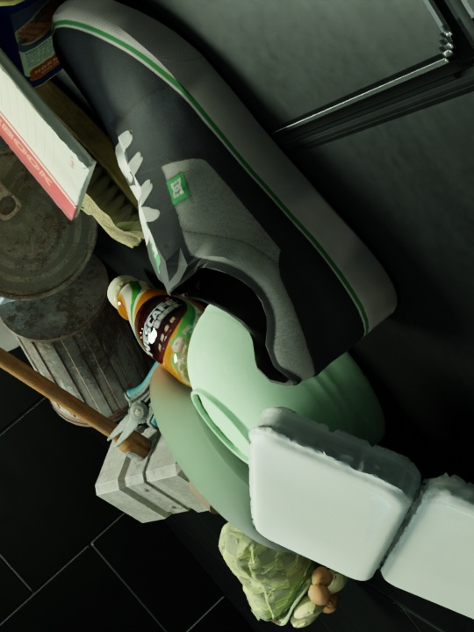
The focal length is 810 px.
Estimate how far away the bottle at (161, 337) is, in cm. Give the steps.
Endpoints: (115, 277), (190, 386)
True span ≈ 11.1 cm
Span in the image = √((190 - 115)² + (386 - 277)²) = 132 px
Distance from the camera = focal length × true span / span in the image = 810 × 11.1 / 132 = 68.1 cm
